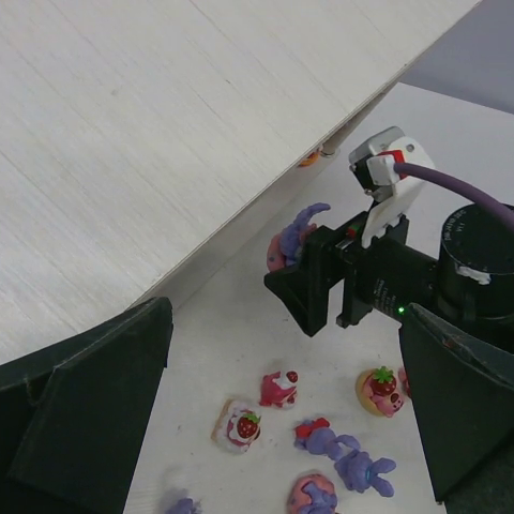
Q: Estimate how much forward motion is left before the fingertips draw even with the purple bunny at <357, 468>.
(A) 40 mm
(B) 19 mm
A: (A)
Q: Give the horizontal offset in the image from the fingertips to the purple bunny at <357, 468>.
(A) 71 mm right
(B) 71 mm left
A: (A)
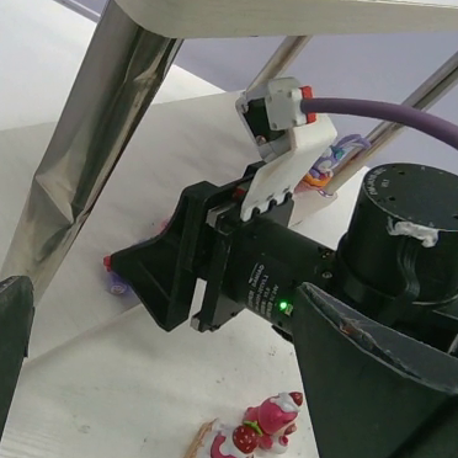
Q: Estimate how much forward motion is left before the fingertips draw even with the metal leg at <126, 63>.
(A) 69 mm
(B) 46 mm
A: (B)
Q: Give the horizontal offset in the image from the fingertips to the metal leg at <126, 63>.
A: 10 mm left.
